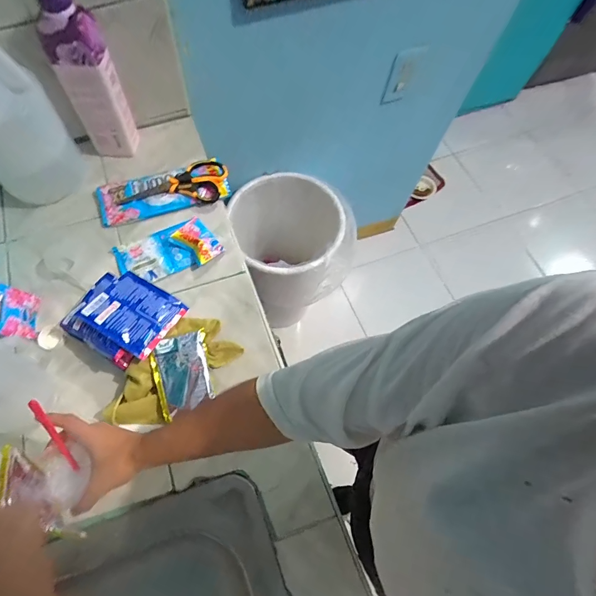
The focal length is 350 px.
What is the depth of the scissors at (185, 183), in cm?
66.1
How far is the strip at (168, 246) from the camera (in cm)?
61.3
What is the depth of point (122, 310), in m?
0.535
